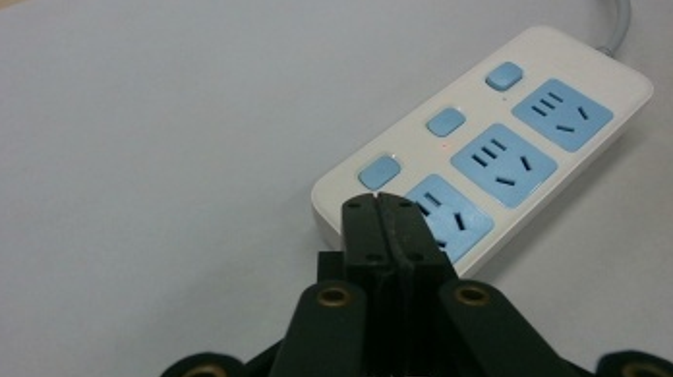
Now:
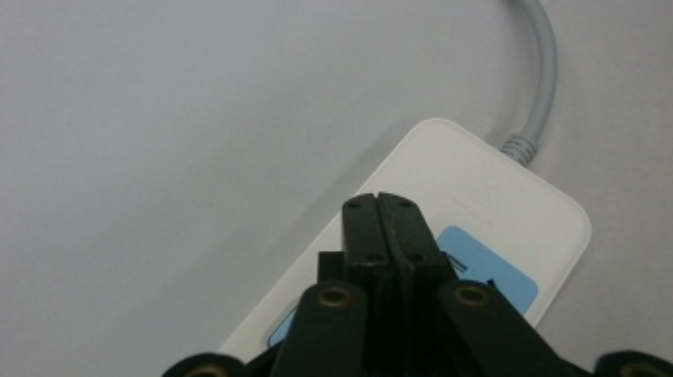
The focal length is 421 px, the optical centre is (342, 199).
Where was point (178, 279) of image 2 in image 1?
[347, 118]
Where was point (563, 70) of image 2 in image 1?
[634, 28]
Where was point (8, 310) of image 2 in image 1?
[229, 123]
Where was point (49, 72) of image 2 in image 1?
[260, 1]
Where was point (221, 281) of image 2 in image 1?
[377, 121]
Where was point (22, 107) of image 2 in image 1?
[241, 18]
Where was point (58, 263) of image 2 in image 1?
[264, 102]
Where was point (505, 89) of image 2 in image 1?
[589, 36]
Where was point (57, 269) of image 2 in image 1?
[262, 105]
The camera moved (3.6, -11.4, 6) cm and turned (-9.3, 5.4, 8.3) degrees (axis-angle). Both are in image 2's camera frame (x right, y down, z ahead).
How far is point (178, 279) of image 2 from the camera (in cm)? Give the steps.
In image 1: (347, 118)
Lens distortion: small
Corrected for the turn = (347, 118) rotated by (9.3, -5.4, -8.3) degrees = (289, 47)
Parallax in y = 47 − 279 = -232 px
Pixels from centre = 47 − 199 = -152 px
Depth = (focal length × move down − pixels from centre × move ahead) / parallax = (421 × (-11.4) − (-152) × 6) / (-232) = (-4799.4 − (-912)) / (-232) = -3887.4 / (-232) = 16.8 cm
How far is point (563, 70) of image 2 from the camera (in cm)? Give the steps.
In image 1: (634, 28)
Lens distortion: small
Corrected for the turn = (634, 28) rotated by (9.3, -5.4, -8.3) degrees = (569, -85)
Parallax in y = -85 − 70 = -155 px
Pixels from centre = -85 − 199 = -284 px
Depth = (focal length × move down − pixels from centre × move ahead) / parallax = (421 × (-11.4) − (-284) × 6) / (-155) = (-4799.4 − (-1704)) / (-155) = -3095.4 / (-155) = 20.0 cm
